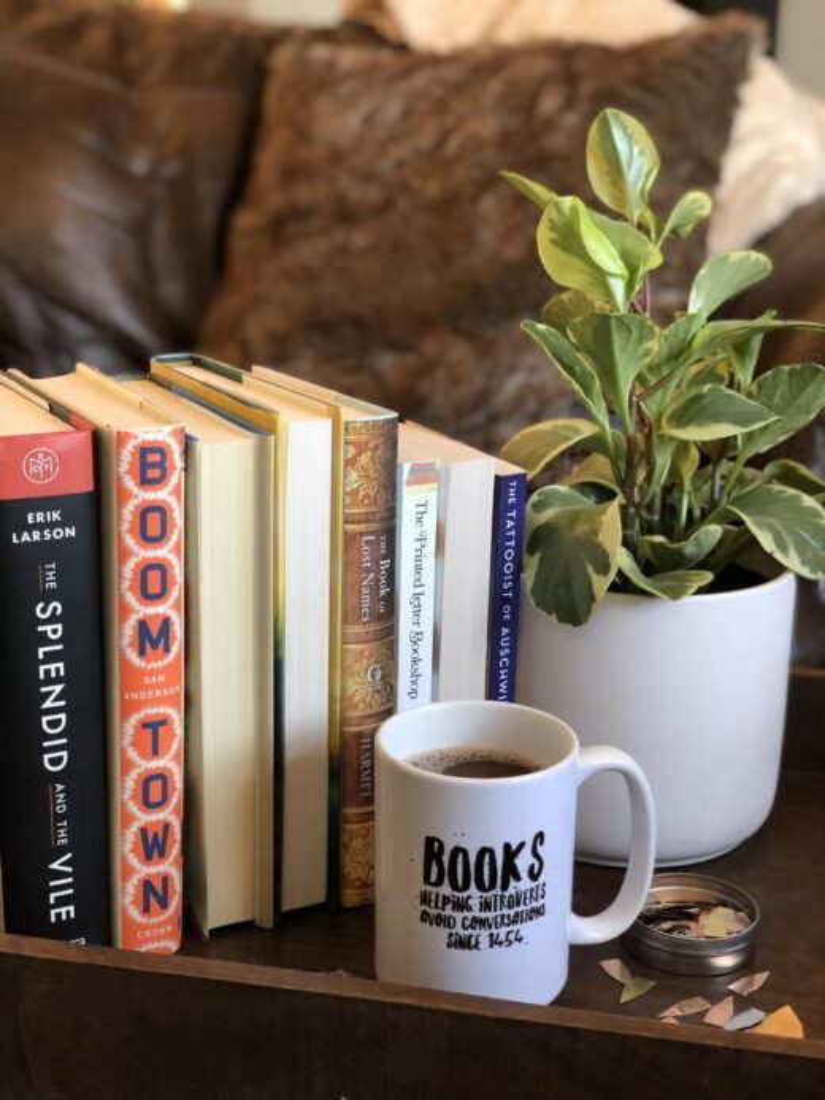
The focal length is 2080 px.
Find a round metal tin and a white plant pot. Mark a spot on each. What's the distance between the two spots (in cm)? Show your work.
Round metal tin: pixel (694, 948), depth ≈ 91.8 cm
White plant pot: pixel (670, 710), depth ≈ 96.8 cm
Offset in the image plane ≈ 10.1 cm
Depth offset = 96.8 - 91.8 = 5.0 cm
Straight-line distance = sqrt(offset in the image plane^2 + depth offset^2) = sqrt(10.1^2 + 5.0^2) = 11.3 cm
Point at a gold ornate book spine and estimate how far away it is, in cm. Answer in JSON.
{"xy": [365, 635], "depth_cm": 94.4}
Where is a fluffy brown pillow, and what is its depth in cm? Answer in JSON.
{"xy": [437, 211], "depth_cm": 165.0}
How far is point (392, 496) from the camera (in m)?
0.933
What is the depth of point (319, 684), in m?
0.941
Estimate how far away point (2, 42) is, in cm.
185.0
